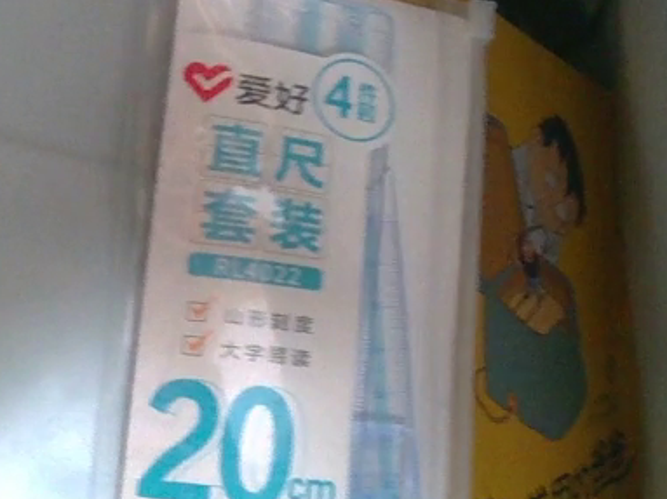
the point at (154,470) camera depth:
13.7 centimetres
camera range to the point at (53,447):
14.8 centimetres
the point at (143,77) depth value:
16.5 centimetres
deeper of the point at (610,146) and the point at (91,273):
The point at (610,146)
